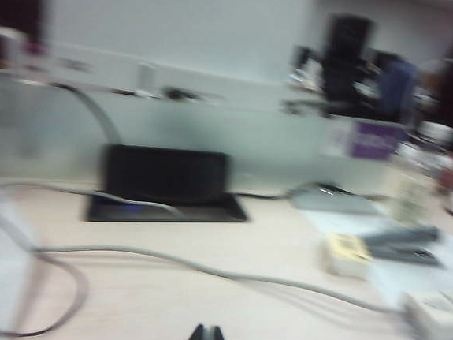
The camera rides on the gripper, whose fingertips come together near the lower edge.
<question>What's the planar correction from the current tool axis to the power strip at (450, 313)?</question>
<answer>right by 235 millimetres and down by 232 millimetres</answer>
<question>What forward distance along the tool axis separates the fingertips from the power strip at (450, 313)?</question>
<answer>216 millimetres</answer>
